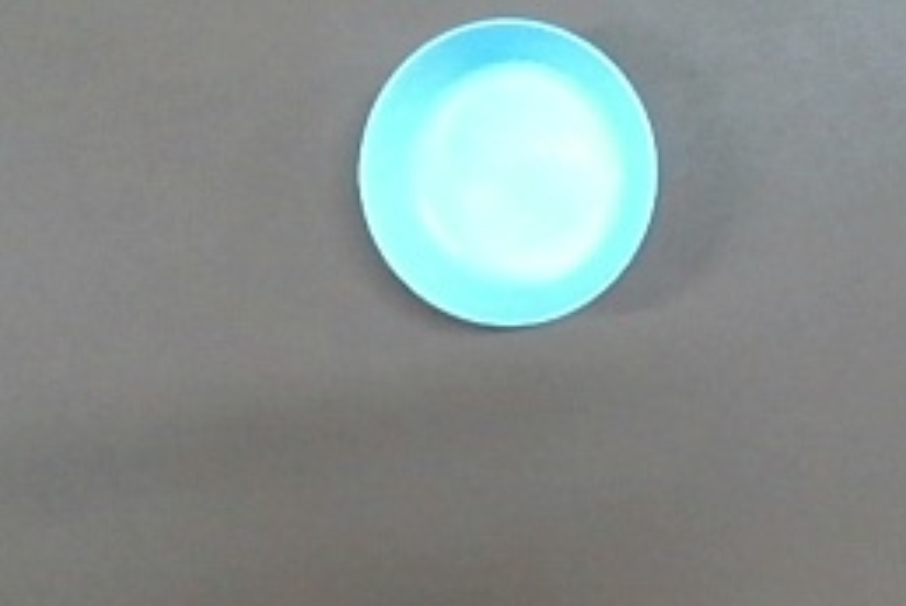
[request] Planning a pinch grasp on the blue bowl: how wide is it?
[reply] 120 millimetres.
